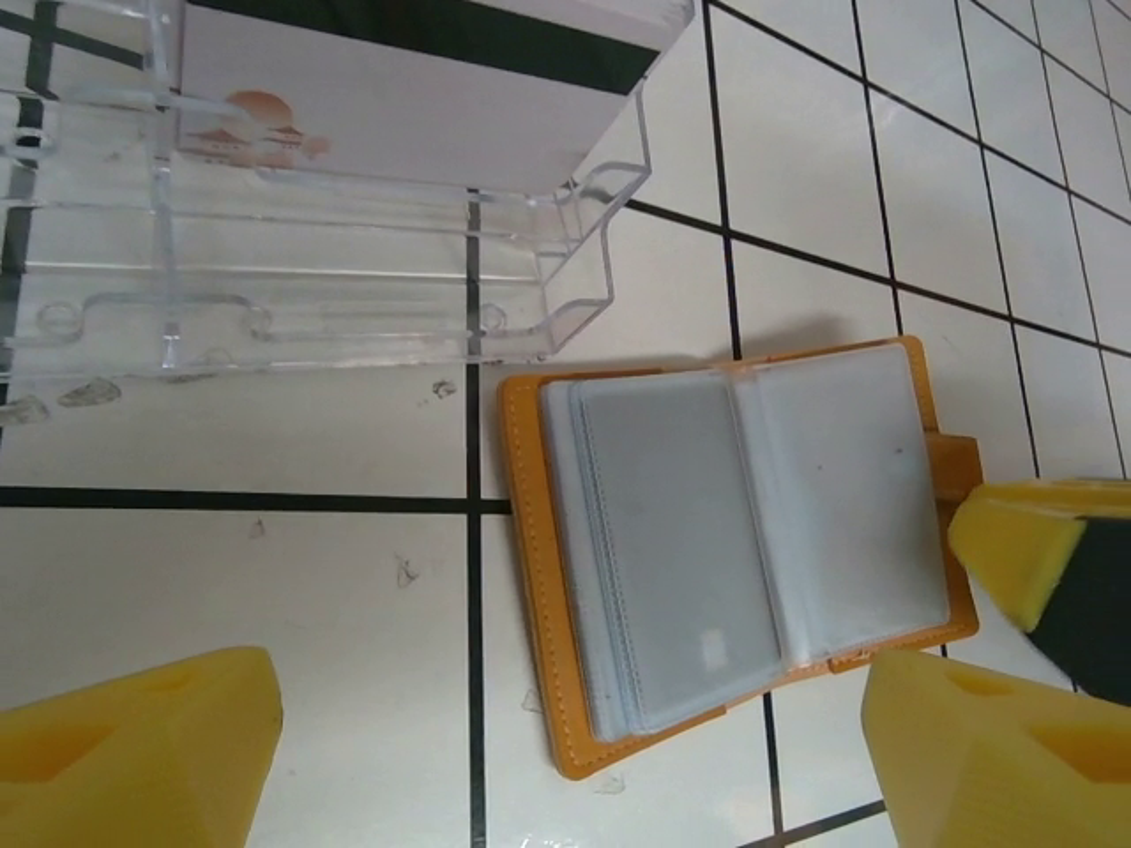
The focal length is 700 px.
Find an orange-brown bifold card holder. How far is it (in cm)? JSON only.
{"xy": [732, 525], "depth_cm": 20.9}
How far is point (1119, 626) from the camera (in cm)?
16.8
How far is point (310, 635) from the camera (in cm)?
15.3
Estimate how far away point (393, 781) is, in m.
0.156
